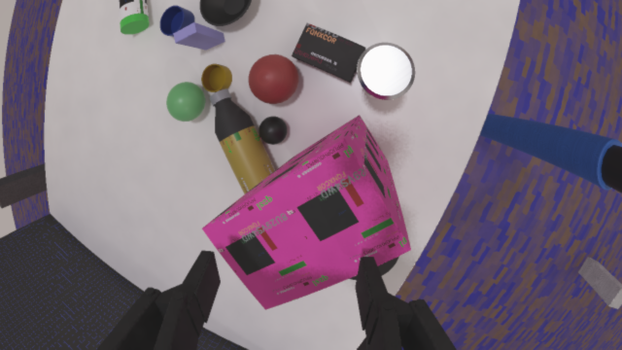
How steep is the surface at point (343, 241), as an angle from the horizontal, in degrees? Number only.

0

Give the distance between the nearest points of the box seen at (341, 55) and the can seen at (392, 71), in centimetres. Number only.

0.8

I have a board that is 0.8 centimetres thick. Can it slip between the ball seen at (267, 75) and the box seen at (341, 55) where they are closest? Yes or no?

No.

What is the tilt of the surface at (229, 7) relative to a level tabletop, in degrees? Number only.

1

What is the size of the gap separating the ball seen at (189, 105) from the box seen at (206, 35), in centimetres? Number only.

5.3

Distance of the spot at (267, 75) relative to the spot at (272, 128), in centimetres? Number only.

7.4

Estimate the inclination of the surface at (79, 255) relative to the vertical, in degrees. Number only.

0

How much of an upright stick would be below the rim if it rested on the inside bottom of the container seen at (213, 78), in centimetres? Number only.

1.8

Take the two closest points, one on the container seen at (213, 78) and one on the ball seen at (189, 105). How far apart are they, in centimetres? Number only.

0.5

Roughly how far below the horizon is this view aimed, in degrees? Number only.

71

